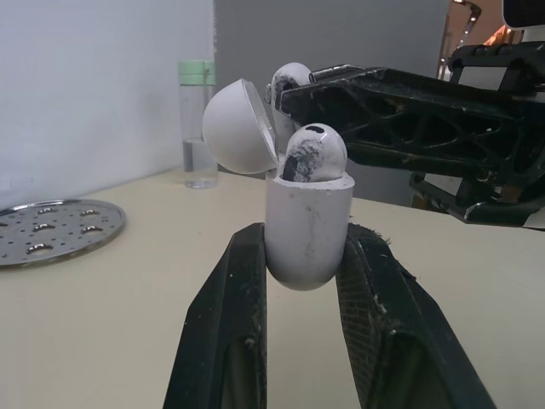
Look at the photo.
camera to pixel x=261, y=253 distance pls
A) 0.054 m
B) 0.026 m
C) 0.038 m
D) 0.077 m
D
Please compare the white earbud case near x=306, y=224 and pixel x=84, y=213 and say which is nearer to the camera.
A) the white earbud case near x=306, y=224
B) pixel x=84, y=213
A
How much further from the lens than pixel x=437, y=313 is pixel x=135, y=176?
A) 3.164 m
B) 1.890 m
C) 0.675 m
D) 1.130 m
C
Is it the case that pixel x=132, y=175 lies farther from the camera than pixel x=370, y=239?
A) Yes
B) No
A
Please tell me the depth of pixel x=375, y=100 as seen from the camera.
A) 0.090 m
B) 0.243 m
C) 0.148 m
A
